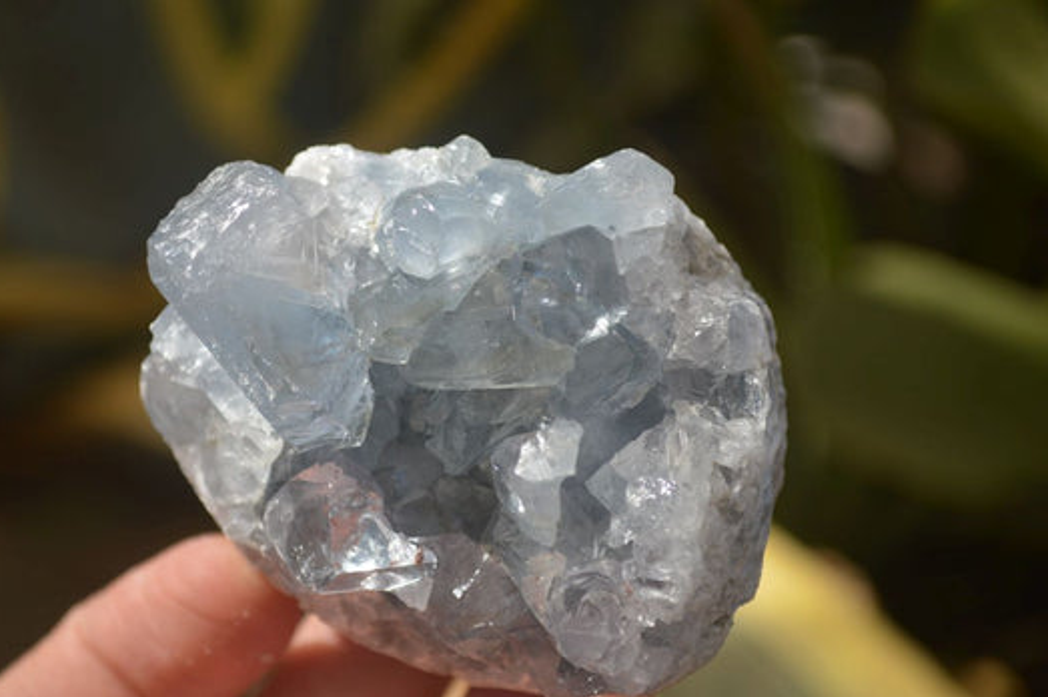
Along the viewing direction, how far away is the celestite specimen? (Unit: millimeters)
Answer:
222 mm.
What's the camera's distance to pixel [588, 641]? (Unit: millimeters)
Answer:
217 mm.
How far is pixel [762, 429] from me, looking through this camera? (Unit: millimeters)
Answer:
220 mm.
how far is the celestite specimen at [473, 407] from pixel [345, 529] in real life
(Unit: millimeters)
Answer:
19 mm.
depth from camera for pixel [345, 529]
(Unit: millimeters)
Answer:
220 mm.
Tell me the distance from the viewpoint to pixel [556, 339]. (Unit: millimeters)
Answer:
220 mm.
